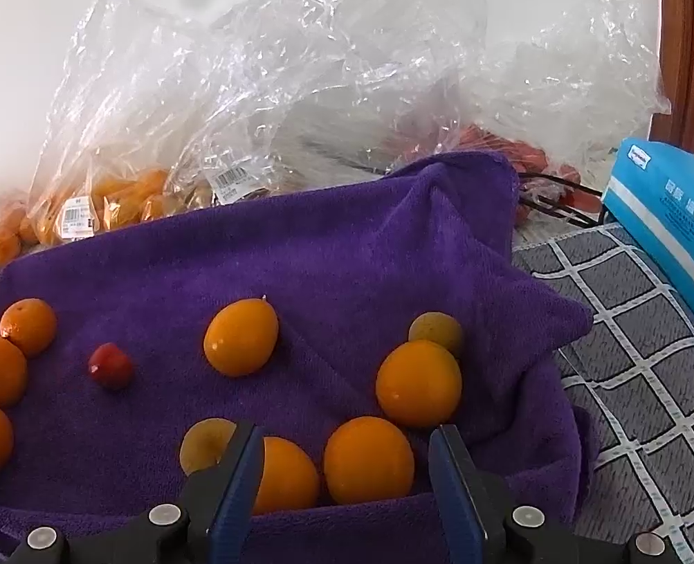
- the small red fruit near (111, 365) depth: 18.7cm
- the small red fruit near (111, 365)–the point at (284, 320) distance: 9.4cm
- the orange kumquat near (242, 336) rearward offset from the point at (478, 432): 3.0cm
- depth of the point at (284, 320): 21.9cm
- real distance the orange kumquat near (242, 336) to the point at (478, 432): 10.8cm
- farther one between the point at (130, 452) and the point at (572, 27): the point at (572, 27)
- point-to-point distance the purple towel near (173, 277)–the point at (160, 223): 3.9cm
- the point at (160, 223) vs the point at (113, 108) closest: the point at (160, 223)
